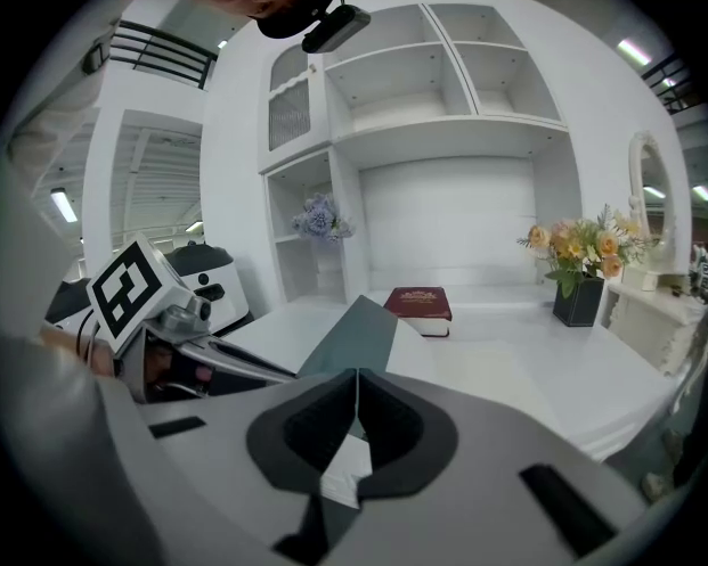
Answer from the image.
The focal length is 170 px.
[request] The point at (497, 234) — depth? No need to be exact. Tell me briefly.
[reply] Depth: 512mm.
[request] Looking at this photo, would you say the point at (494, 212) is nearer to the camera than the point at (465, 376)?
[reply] no
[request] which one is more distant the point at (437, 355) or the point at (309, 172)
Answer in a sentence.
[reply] The point at (309, 172) is farther.
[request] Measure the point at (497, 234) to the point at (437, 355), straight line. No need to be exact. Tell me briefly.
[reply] Looks like 552mm.
